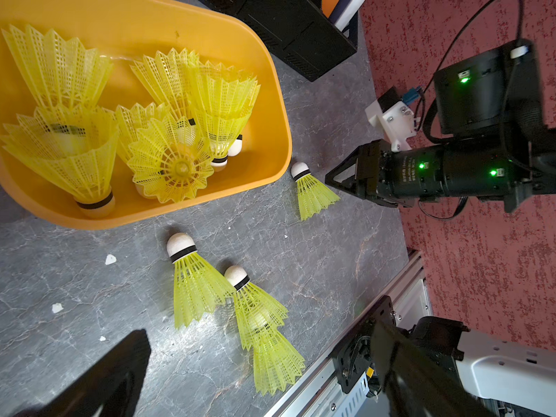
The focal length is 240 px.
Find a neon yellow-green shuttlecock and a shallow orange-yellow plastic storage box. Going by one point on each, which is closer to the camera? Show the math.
Neon yellow-green shuttlecock: at (66, 73), depth ≈ 16.8 cm
Shallow orange-yellow plastic storage box: at (129, 28), depth ≈ 20.6 cm
Comparison: 16.8 < 20.6
Closer: neon yellow-green shuttlecock
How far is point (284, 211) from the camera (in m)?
0.352
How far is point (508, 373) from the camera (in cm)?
26.4
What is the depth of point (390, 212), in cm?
55.8
